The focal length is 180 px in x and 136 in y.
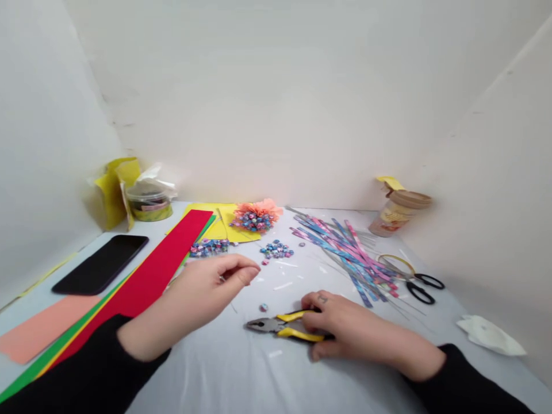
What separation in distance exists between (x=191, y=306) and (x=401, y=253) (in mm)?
524

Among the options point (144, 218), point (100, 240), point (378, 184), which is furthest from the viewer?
point (378, 184)

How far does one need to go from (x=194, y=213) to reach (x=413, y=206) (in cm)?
57.8

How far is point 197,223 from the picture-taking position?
0.468 meters

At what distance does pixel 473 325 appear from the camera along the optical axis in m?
0.328

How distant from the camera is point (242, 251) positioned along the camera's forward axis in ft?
1.360

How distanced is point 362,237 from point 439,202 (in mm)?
254

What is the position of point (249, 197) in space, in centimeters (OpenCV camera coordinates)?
(-10.1, -5.0, 68.3)

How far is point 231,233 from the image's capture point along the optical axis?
1.513 ft

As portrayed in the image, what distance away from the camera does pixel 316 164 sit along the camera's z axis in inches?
40.36

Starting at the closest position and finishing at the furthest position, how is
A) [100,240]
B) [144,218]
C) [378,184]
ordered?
[100,240], [144,218], [378,184]

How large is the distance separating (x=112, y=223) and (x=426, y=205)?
0.765m

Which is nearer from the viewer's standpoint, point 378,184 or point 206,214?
point 206,214

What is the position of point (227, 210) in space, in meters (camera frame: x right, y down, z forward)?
(-0.153, 0.014, 0.559)

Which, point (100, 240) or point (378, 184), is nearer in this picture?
point (100, 240)

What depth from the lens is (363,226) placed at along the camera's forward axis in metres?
0.588

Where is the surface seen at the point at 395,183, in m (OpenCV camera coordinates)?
(0.336, -0.086, 0.529)

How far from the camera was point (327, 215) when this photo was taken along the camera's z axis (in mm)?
620

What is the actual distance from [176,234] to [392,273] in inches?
19.71

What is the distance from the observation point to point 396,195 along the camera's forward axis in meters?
0.481

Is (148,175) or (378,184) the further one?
(378,184)

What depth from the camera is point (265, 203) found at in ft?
1.765

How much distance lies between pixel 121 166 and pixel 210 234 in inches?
11.49
